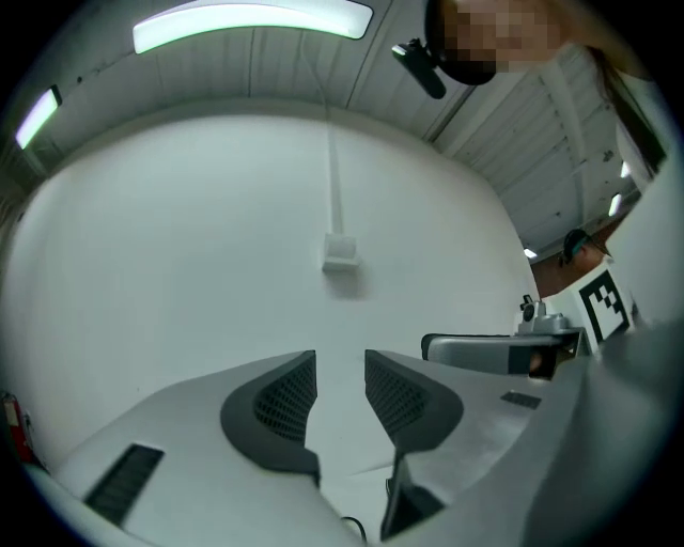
Operator: How far back from the lens is the small box at <340, 253>? No need to be exact.
Robot: 38 cm from the camera.
Operator: What's the spatial distance between the spot at pixel <322, 316> and the small box at <340, 253>? No need to be exact.
Robot: approx 15 cm
Operator: Depth to the spot at pixel <460, 161>, please. No need to be exact.
Robot: About 122 cm.
